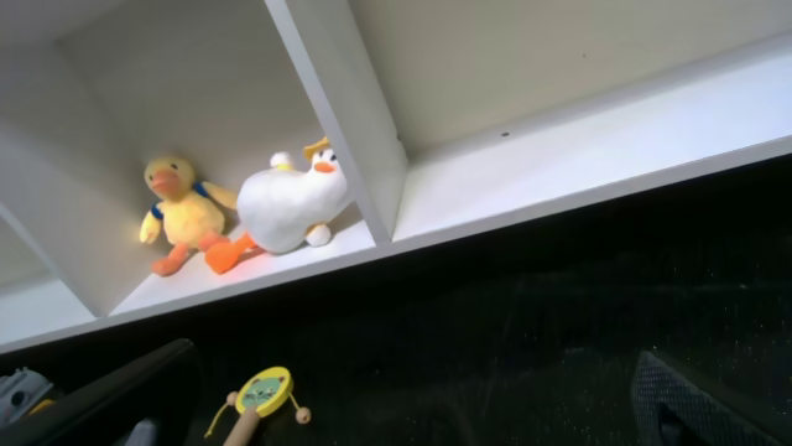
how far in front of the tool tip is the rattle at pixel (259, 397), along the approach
6.1 inches along the approach axis.
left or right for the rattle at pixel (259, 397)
From what I can see, left.
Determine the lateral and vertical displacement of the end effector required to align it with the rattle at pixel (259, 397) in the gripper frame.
It's 4.6 inches left and 8.4 inches down in the gripper's frame.
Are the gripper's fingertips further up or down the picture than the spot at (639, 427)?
In the picture, the gripper's fingertips appear further up.
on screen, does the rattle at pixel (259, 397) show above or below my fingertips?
The rattle at pixel (259, 397) appears below the fingertips in the camera image.
